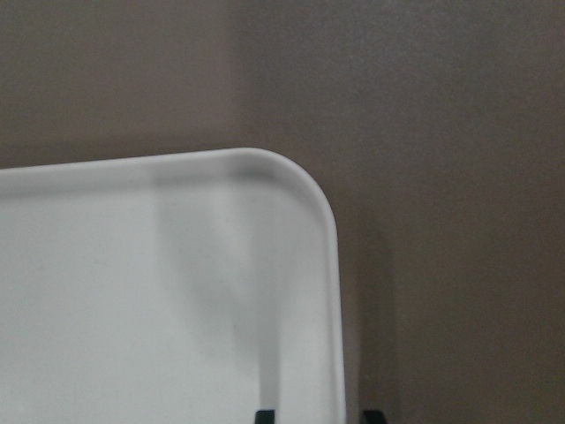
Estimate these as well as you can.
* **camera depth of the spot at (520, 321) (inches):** 6.1
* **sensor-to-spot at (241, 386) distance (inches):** 6.8
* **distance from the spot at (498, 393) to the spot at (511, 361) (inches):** 0.5
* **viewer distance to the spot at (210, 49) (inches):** 7.0
